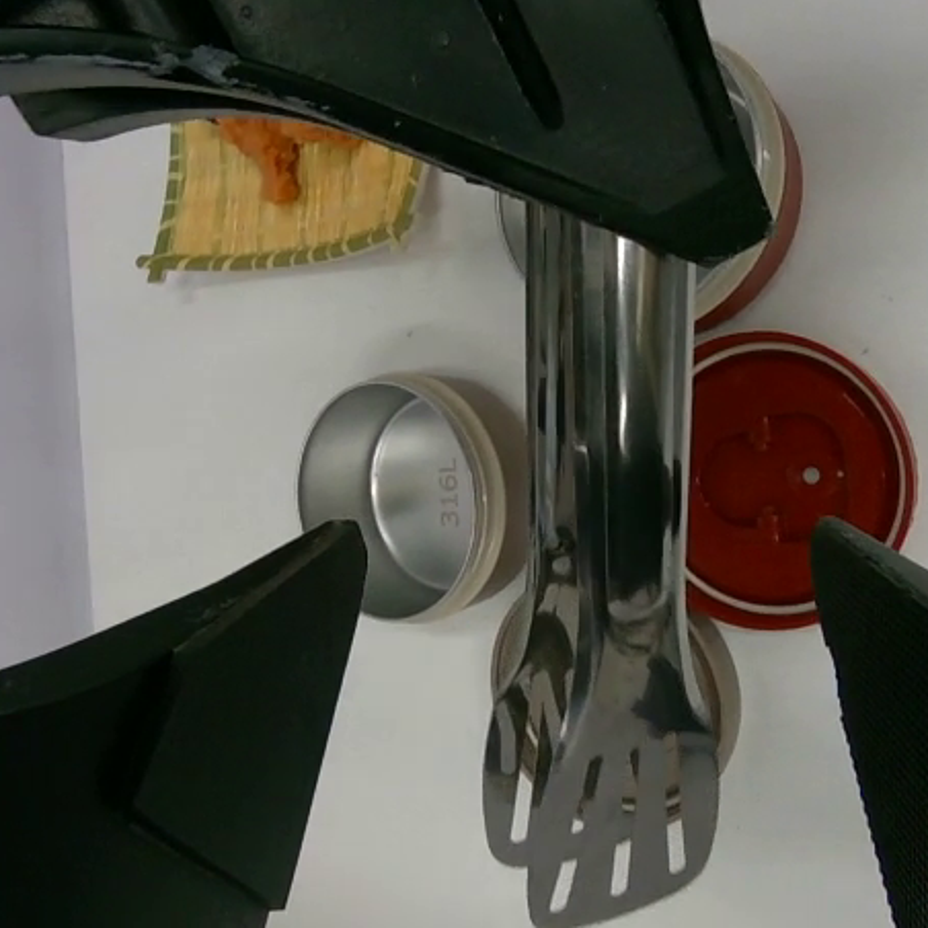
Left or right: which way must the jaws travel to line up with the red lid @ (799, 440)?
Looks like right.

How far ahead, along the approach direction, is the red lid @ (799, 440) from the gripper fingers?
Estimated 12.0 centimetres.

